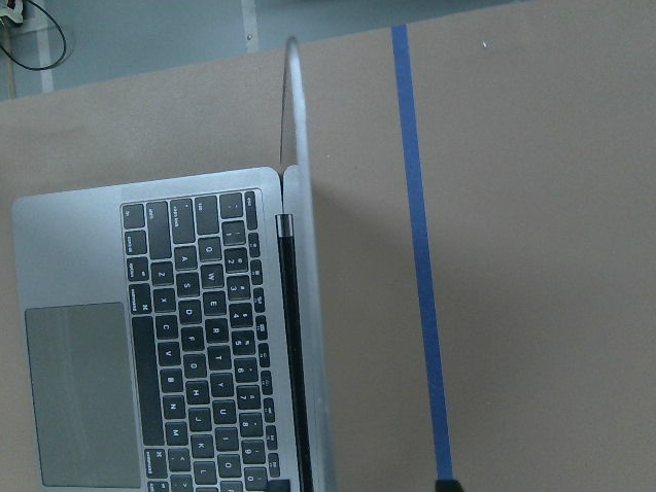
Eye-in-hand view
Compared with the surface at <455, 211>, is the surface at <15, 48> farther from the camera?
Answer:
yes
Estimate the camera's range to the surface at <210, 381>.
Answer:
34.2 cm
distance from the surface at <149, 424> to the surface at <35, 239>?
Answer:
17.0 cm
